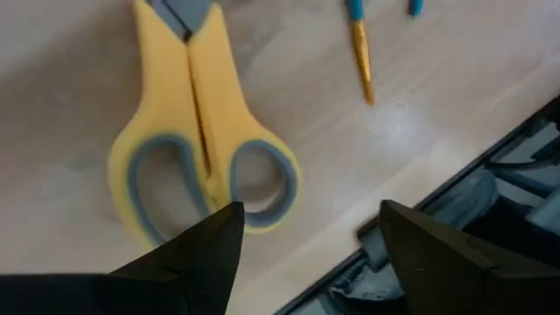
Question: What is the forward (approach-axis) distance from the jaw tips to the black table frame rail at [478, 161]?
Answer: 10.0 cm

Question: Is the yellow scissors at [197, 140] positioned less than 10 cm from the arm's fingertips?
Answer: yep

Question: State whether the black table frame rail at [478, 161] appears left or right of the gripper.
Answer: right

